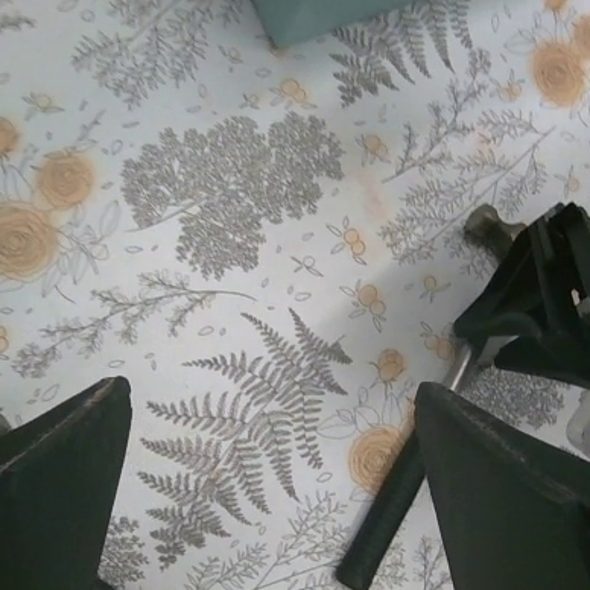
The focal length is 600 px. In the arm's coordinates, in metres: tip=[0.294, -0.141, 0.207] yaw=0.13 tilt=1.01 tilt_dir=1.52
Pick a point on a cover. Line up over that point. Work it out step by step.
Cover: pixel (271, 408)
Going straight down, the gripper lands at: (181, 390)
Offset right in the picture ≈ 0.051 m
Offset up in the picture ≈ -0.010 m
Picture right, in the arm's axes = (cos(yaw), sin(yaw)) = (cos(0.13), sin(0.13)) = (0.992, 0.130)
Picture up, in the arm's axes = (-sin(yaw), cos(yaw)) = (-0.130, 0.992)
Move = offset right × picture right + offset up × picture up = 0.051 × (0.992, 0.130) + (-0.010) × (-0.130, 0.992) = (0.052, -0.003) m
Goal = tip + move = (0.294, -0.141) + (0.052, -0.003) = (0.346, -0.144) m
Length of the move = √(0.052² + (-0.003)²) = 0.052 m
Already lined up (within 0.02 m)? 0.052 ≥ 0.02, so no
